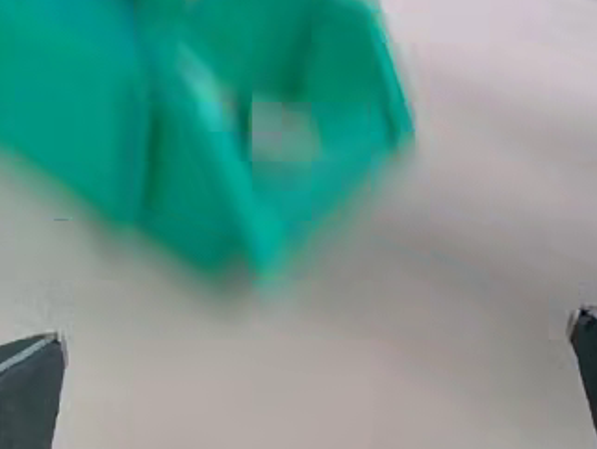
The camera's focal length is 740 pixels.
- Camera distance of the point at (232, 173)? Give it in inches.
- Maybe 8.4 in.
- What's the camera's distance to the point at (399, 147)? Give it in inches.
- It's about 11.5 in away.
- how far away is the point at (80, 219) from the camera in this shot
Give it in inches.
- The depth is 10.3 in.
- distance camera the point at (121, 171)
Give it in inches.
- Estimated at 9.3 in.
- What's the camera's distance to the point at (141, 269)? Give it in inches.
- Maybe 10.0 in.
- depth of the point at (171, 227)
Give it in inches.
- Its depth is about 9.3 in.
